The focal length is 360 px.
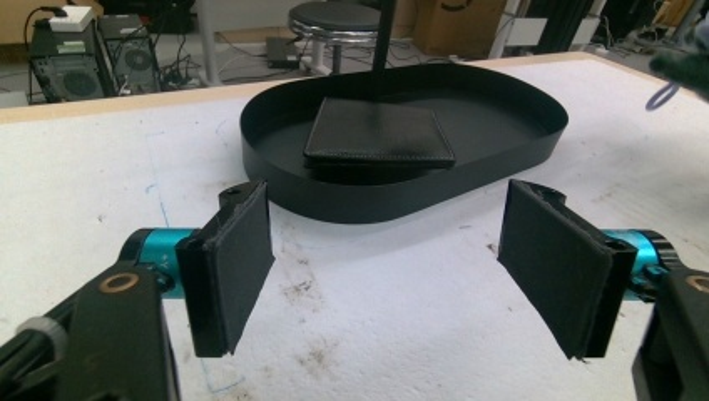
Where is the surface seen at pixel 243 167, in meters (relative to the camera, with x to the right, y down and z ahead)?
(-0.080, -0.024, 0.260)

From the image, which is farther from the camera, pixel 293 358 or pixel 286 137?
pixel 286 137

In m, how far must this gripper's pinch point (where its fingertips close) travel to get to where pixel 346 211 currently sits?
0.107

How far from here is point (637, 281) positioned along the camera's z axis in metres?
0.074

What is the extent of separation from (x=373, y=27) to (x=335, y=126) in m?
0.922

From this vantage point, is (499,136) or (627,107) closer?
(499,136)

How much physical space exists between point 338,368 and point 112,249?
5.37 inches

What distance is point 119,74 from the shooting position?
132.3 centimetres

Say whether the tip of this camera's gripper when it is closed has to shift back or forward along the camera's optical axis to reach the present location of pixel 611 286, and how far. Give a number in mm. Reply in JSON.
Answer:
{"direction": "back", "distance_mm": 44}

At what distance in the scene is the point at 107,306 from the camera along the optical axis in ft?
0.198

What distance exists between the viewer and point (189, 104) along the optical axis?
1.065 ft

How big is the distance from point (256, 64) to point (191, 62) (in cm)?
36.3

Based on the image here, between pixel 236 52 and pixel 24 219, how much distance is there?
2.248m

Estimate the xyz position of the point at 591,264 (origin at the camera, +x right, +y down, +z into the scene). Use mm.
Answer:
(47, 13, 72)

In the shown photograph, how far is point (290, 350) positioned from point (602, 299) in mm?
129

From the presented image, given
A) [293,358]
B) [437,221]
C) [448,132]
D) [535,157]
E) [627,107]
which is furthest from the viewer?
[627,107]

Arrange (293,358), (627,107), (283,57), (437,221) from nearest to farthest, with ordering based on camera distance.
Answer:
(293,358) < (437,221) < (627,107) < (283,57)

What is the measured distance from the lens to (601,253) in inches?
2.74

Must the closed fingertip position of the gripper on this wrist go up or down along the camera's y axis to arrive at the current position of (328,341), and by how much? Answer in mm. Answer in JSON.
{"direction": "down", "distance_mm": 57}

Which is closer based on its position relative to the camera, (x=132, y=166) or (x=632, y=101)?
(x=132, y=166)

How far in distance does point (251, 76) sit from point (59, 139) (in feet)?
6.005

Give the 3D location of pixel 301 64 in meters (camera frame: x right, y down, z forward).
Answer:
(-0.299, -0.771, 2.048)

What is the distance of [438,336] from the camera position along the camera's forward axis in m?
0.174

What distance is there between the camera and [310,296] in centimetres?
18.4

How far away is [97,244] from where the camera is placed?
19.5 cm

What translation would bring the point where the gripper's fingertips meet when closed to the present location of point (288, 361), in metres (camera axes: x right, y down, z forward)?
(-0.038, 0.063, 0.044)

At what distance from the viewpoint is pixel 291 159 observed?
0.273 meters
